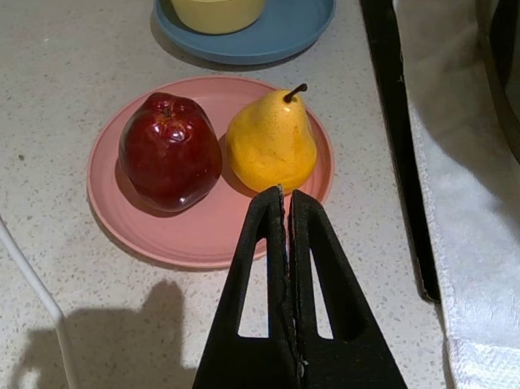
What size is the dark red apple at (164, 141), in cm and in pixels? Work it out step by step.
True size ~ 7.5 cm
Endpoints: (141, 105), (200, 199)
Size in the image = sqrt((200 - 141)**2 + (199 - 105)**2) = 111 px
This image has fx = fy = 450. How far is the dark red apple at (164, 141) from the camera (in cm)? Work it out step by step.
Depth = focal length * true size / size in the image = 450 * 7.5 / 111 = 30.4 cm
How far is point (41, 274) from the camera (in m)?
0.314
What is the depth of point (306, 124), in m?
0.305
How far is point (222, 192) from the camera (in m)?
0.344
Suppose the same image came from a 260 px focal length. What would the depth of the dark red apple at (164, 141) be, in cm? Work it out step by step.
Depth = focal length * true size / size in the image = 260 * 7.5 / 111 = 17.6 cm
